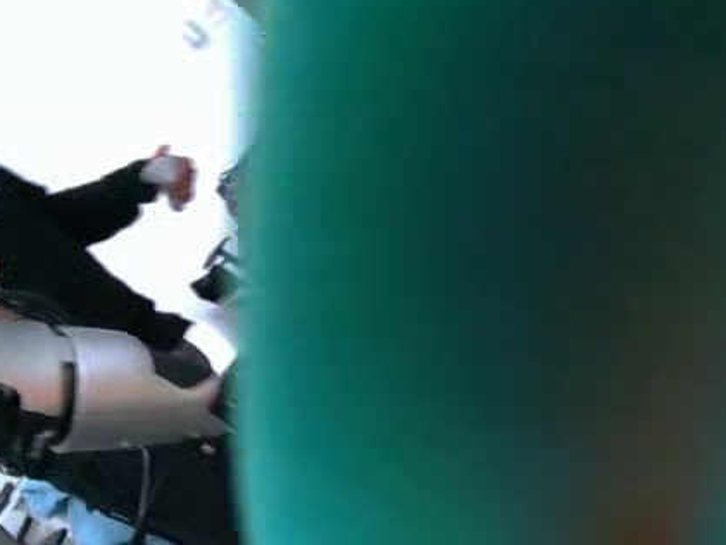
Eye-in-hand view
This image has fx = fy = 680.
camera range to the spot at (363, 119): 5.7cm
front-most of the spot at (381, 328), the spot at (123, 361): the spot at (381, 328)
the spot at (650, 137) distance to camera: 6.0cm
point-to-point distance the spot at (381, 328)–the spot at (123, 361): 33.7cm
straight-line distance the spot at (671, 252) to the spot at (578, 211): 1.1cm
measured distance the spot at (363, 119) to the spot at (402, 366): 2.3cm
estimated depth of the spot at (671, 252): 6.3cm
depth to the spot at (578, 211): 6.1cm
